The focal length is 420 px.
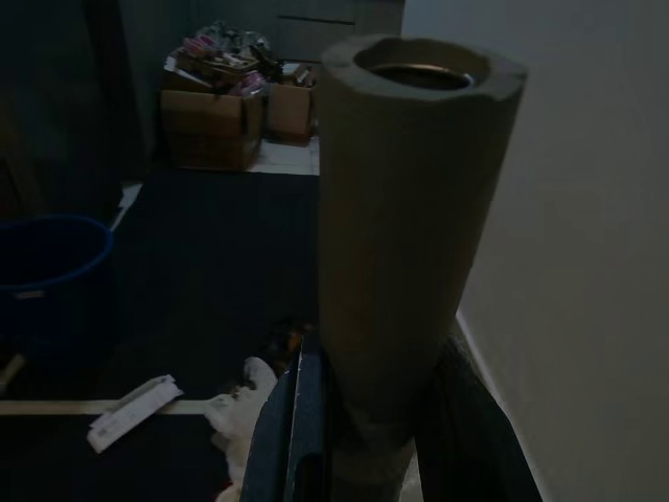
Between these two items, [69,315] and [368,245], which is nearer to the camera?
[368,245]

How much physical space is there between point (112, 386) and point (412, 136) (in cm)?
95.1

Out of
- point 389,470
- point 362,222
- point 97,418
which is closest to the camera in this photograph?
point 362,222

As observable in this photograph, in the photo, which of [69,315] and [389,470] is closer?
[389,470]

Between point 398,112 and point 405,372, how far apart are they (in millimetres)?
43

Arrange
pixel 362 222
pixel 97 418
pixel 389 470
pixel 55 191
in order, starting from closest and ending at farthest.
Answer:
1. pixel 362 222
2. pixel 389 470
3. pixel 97 418
4. pixel 55 191

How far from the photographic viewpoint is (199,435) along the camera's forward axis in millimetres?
766

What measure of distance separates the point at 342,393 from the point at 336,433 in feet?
0.04

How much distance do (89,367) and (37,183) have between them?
411 mm

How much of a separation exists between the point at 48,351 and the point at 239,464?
44.9 cm

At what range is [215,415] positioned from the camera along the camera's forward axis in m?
0.76

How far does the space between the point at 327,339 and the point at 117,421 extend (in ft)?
2.77

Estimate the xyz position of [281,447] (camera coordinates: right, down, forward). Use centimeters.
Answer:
(-0.8, 3.1, 6.5)

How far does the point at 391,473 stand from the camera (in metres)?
0.09

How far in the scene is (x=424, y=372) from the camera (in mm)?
75

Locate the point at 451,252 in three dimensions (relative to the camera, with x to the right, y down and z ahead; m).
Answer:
(0.016, 0.001, 0.060)

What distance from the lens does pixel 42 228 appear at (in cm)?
89.5

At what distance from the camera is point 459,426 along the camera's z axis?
0.225 ft

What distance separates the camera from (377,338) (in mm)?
67

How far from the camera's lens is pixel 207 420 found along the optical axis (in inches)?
31.12

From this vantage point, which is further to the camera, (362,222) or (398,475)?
(398,475)

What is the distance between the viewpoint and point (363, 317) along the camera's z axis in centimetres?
6.5

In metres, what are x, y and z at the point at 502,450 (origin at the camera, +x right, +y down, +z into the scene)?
(0.026, 0.032, 0.065)
